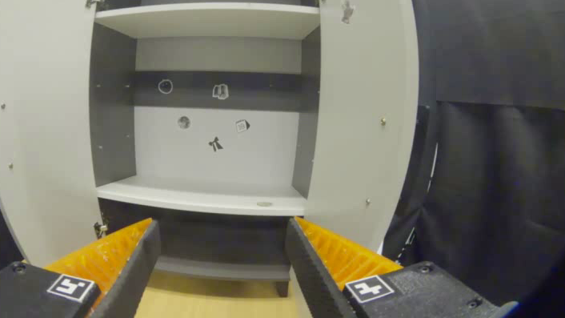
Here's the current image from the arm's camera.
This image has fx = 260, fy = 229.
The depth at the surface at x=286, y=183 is 82.3 cm.
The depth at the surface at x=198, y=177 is 77.8 cm.
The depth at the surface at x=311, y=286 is 10.7 cm.
